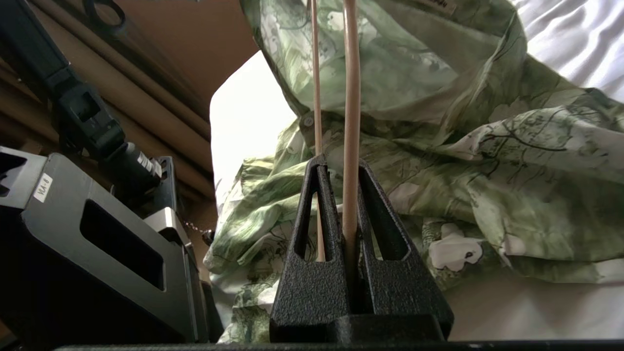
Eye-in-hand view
Seen from the camera, which is farther off, the shirt @ (438, 146) or the spot at (375, 123)? Reply in plain English.

The spot at (375, 123) is farther.

Who is nearer to the camera, the spot at (75, 336) or the spot at (34, 67)? Reply in plain English.

The spot at (75, 336), it seems.

Is the spot at (472, 44) at less than 42 centimetres from the camera? Answer yes or no.

Yes.

Compare the depth of the spot at (172, 109) and the spot at (57, 206). Which is farther? Reply in plain English.

That would be the spot at (172, 109).

need distance the shirt @ (438, 146) to the spot at (472, 44)
No need to be exact. Reply in plain English.

Roughly 10 centimetres in a straight line.

